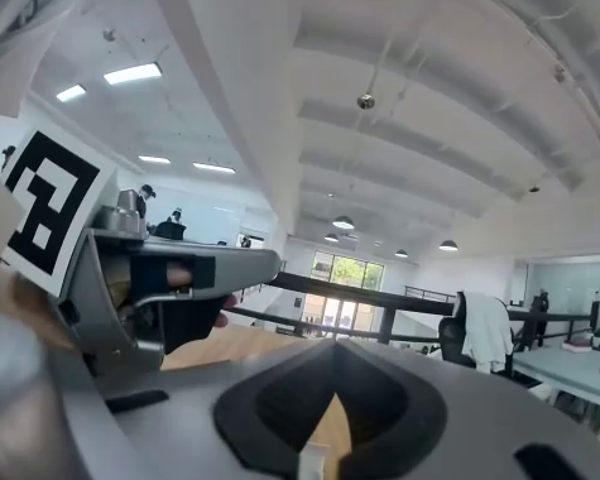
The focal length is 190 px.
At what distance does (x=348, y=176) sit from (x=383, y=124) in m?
1.976

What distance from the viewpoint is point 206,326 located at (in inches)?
5.61

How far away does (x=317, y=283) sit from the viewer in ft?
3.134

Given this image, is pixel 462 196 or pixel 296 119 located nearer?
pixel 296 119

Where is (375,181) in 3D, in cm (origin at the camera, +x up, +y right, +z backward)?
(157.0, 195.0, -462.0)

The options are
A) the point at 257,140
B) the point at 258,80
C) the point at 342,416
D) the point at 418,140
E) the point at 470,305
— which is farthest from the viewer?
the point at 418,140

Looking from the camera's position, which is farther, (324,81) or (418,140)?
(418,140)

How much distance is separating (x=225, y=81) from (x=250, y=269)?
1748 mm

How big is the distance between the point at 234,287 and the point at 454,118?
3.680 m

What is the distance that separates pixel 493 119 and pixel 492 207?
12.119 feet

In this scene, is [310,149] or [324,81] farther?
[310,149]

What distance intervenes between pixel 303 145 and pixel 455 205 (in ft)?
14.760

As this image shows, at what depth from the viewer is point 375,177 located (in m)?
4.615

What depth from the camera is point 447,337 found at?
2.113 feet

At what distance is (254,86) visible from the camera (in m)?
1.637

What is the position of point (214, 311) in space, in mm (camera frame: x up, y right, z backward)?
(-56, -70, -144)

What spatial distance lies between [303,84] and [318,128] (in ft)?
3.625

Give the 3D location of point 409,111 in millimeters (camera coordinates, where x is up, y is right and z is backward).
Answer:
(2136, 1703, -2442)

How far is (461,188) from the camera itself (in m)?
3.712

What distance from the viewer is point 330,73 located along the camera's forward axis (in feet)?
7.662

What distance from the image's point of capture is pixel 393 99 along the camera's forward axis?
2.345 m

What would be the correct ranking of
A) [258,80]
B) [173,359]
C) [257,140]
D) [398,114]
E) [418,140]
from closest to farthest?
[173,359] → [258,80] → [257,140] → [398,114] → [418,140]

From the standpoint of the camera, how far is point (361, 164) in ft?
14.845
